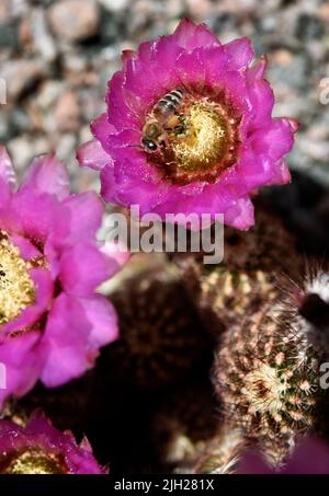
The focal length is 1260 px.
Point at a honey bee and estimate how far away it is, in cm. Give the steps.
Location: (162, 120)
Edge pixels: (147, 151), (180, 88)
Apparent size = √((180 − 147)² + (151 − 88)²) = 71 px
Physical size ≈ 1.4 cm
Depth = focal length × physical size ÷ apparent size = 1260 × 1.4 ÷ 71 = 24.8 cm
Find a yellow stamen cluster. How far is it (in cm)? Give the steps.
Location: (202, 137)
Edge pixels: (192, 170), (212, 103)
Apparent size = √((212 − 192)² + (170 − 103)²) = 70 px
Physical size ≈ 1.4 cm
Depth = focal length × physical size ÷ apparent size = 1260 × 1.4 ÷ 70 = 25.2 cm
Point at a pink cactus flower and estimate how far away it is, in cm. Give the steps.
Location: (190, 129)
Edge pixels: (78, 151), (293, 120)
Apparent size = √((293 − 78)² + (151 − 120)²) = 217 px
Physical size ≈ 4.1 cm
Depth = focal length × physical size ÷ apparent size = 1260 × 4.1 ÷ 217 = 23.8 cm
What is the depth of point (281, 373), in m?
0.236
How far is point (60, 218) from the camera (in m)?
0.222
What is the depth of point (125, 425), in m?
0.309
